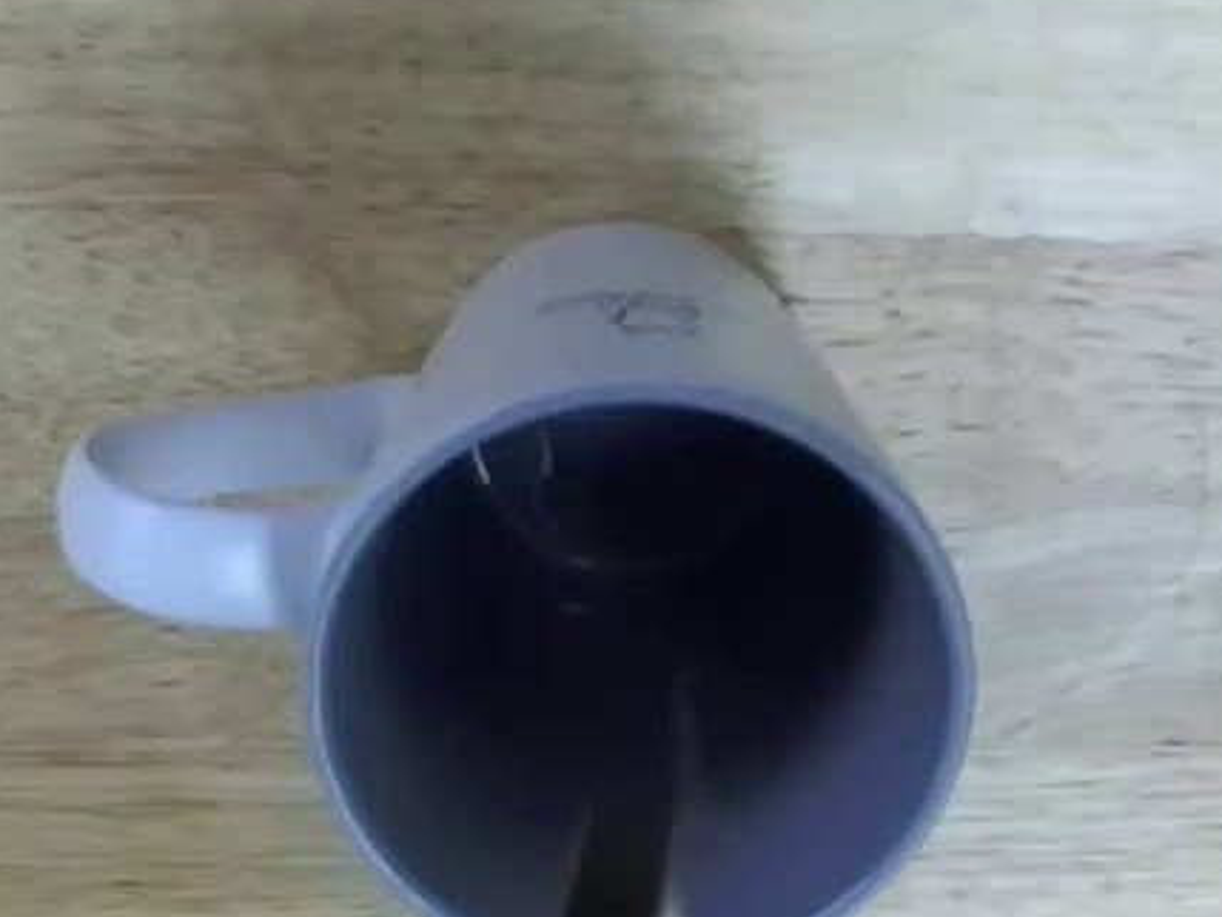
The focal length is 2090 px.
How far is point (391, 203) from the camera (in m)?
0.361
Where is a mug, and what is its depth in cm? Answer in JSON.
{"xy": [645, 551], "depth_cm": 38.1}
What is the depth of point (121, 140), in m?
0.351
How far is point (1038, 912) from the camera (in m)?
0.434
